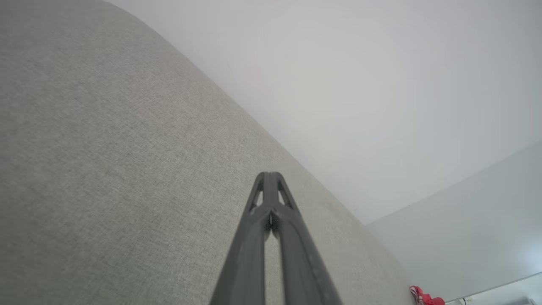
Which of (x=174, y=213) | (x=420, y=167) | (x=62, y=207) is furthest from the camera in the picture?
(x=420, y=167)

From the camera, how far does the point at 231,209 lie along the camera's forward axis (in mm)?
230

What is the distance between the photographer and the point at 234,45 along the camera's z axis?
51.2cm

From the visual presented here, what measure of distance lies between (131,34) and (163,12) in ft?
0.669

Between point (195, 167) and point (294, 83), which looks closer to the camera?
point (195, 167)

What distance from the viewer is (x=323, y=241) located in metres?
0.311

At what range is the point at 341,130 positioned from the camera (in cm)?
62.4

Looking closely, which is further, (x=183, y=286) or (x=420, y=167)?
(x=420, y=167)

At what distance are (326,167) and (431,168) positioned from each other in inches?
13.78

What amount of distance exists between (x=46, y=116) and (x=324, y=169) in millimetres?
671

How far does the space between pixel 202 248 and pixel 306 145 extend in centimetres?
51.7

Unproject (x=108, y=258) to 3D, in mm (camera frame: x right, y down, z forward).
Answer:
(-109, 76, 135)

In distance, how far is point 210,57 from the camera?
0.530 m

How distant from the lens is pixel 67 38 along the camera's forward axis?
22.6 centimetres

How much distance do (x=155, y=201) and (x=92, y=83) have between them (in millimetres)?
145

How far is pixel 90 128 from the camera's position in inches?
7.02

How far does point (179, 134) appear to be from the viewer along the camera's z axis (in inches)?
9.72

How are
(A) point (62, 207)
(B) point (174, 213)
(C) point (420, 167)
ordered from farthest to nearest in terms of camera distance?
1. (C) point (420, 167)
2. (B) point (174, 213)
3. (A) point (62, 207)

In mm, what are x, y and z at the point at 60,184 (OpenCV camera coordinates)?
(-146, 27, 139)

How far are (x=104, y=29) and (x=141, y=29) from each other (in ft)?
0.272

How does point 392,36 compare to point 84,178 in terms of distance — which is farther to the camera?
point 392,36

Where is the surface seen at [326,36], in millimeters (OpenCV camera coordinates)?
(132, -260, 487)

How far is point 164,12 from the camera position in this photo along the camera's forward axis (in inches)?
18.85
